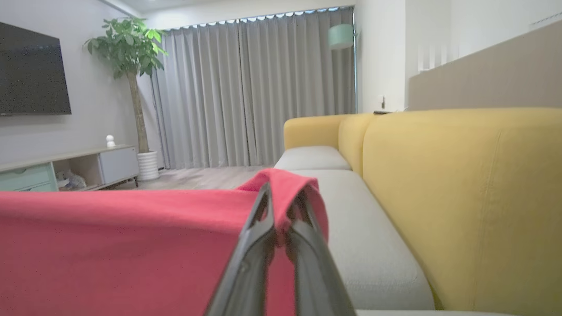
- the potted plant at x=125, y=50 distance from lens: 2.8 meters
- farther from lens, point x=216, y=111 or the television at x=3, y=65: point x=216, y=111
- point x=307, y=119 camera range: 2.9 meters
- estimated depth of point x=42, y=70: 2.1 meters
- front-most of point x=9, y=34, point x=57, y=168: point x=9, y=34
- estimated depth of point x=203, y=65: 3.7 meters
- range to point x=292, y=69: 3.5 meters
